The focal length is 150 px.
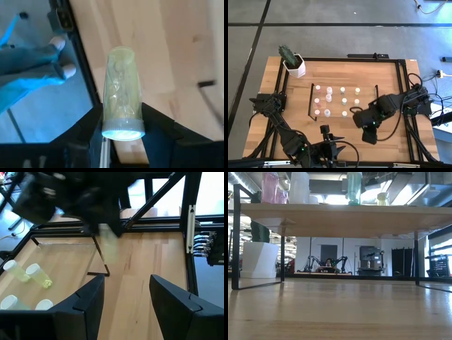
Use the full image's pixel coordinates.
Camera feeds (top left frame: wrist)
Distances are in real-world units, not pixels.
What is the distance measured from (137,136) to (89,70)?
0.318 m

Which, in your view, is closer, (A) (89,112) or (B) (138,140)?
(A) (89,112)

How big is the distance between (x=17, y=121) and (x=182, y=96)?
2.075 metres

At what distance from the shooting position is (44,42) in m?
1.370

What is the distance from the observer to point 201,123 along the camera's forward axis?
0.344 meters

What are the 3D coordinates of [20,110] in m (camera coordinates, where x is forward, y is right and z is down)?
(1.778, -1.094, 0.322)

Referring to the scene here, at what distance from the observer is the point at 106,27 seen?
1.124 ft

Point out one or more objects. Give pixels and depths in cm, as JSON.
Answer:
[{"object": "pale yellow-green medicine bottle", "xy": [122, 95], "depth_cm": 9.5}]

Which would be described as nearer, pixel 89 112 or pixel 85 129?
pixel 85 129

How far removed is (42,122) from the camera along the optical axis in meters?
1.727

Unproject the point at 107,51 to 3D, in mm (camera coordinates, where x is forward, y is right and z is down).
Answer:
(360, -10, -77)

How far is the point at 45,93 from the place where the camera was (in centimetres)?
157.0

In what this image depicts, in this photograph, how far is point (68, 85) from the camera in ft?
4.743

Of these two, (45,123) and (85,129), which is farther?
(45,123)

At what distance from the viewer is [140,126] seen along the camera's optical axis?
86 millimetres

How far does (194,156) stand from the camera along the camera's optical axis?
51mm

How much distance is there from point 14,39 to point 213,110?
5.653ft

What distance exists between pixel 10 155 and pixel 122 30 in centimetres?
33.1
